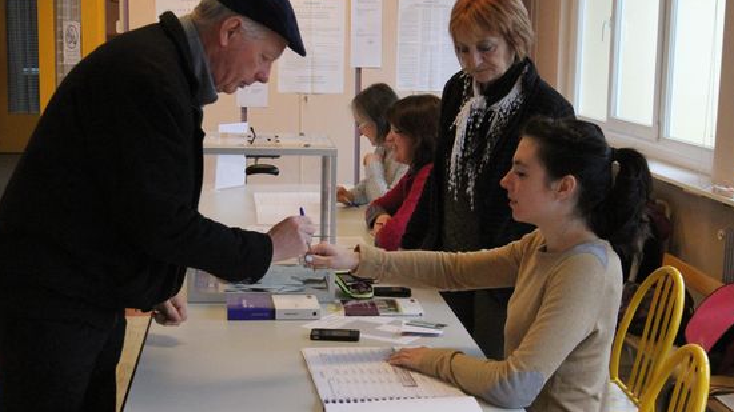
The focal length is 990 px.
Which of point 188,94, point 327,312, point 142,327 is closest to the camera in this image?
point 188,94

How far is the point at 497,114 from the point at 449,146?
229 mm

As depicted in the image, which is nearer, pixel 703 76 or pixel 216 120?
pixel 703 76

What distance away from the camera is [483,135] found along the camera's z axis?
103 inches

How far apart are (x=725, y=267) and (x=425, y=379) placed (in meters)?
2.08

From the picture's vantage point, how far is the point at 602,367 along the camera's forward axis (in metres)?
1.95

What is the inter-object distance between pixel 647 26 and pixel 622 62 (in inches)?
12.4

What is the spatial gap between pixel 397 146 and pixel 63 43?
4109 mm

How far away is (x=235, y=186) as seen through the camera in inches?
163

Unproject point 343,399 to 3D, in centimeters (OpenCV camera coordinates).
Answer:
(-4, 35, 180)

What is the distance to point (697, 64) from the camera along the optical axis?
4.39 m

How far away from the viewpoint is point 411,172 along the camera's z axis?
3.39m

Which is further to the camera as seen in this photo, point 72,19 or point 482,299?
point 72,19

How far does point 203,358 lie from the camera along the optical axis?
2.05 m

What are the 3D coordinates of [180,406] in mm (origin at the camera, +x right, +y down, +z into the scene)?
(-336, 361, 1780)

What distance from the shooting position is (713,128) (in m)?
4.22

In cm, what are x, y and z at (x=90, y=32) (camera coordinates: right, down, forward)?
(-185, -116, 660)

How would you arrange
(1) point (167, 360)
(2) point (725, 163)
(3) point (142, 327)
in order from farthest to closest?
(3) point (142, 327), (2) point (725, 163), (1) point (167, 360)

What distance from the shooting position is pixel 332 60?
6.16 meters

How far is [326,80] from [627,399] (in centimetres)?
377

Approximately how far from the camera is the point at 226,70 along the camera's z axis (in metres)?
1.82

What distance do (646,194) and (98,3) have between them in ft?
17.3

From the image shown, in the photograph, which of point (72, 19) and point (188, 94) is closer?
point (188, 94)
